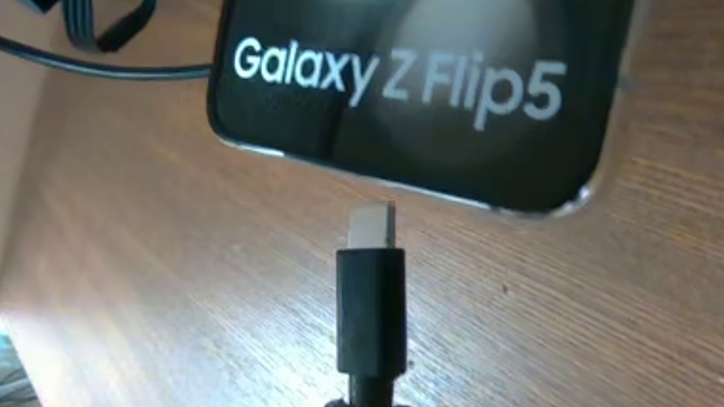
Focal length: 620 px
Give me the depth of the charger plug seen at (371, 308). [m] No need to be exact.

0.09 m

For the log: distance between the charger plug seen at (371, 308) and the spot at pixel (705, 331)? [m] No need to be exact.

0.14 m

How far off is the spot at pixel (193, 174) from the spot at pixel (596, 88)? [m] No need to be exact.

0.38 m

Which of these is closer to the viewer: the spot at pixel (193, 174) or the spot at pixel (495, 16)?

the spot at pixel (495, 16)

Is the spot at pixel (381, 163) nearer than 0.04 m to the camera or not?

nope

